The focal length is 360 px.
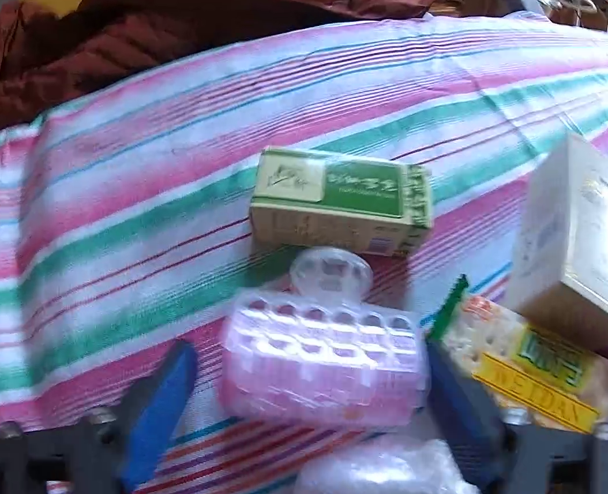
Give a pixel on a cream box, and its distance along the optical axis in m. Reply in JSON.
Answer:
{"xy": [577, 242], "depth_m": 0.110}

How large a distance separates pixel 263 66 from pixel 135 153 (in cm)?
10.0

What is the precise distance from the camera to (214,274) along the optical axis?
0.149m

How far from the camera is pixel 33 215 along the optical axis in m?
0.161

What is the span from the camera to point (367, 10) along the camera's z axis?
0.914ft

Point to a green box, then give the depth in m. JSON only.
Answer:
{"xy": [342, 210], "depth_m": 0.131}

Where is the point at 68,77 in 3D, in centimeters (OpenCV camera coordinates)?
(-20.3, -14.7, 23.1)

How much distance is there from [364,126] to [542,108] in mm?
158

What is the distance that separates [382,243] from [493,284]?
0.062m

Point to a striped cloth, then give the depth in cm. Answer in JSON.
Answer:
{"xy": [141, 201], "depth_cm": 16.3}

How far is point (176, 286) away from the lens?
14.5 centimetres

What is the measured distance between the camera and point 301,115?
0.624 feet

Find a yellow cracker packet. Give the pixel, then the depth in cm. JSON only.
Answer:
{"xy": [539, 366], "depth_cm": 10.9}

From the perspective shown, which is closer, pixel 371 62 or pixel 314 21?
pixel 371 62

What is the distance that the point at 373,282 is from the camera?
15.1cm

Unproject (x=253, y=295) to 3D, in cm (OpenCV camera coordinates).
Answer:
(-1.7, 1.7, 12.1)

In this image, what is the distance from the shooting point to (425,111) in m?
0.198

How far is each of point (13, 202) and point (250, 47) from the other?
0.194 m

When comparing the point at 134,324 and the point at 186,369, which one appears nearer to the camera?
the point at 186,369

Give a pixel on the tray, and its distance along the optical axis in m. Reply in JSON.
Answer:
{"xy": [323, 363], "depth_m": 0.101}

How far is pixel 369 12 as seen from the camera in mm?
277

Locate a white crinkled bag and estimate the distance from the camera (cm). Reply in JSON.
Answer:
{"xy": [387, 493], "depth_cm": 8.3}

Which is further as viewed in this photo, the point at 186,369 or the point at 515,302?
the point at 515,302
